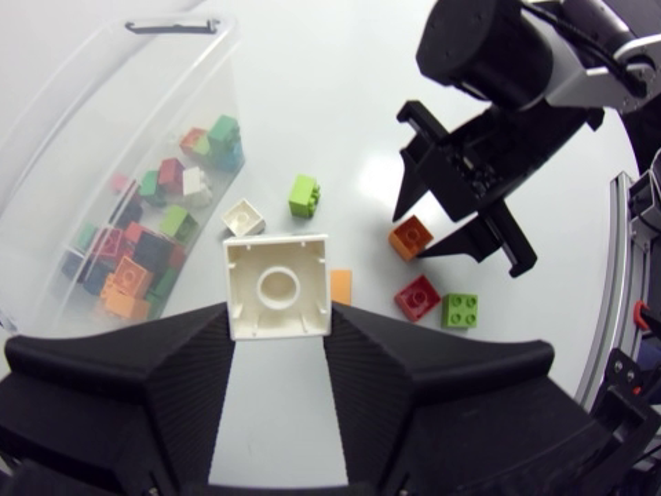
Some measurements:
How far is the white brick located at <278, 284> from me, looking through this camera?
96 mm
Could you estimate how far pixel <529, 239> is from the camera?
318 mm
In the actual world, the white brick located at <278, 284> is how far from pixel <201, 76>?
164 mm
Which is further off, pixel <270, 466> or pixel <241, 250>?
pixel <270, 466>
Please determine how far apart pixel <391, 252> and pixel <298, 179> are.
119 mm
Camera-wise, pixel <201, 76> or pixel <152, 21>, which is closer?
pixel <201, 76>
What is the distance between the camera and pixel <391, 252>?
312 mm
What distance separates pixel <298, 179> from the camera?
302 mm
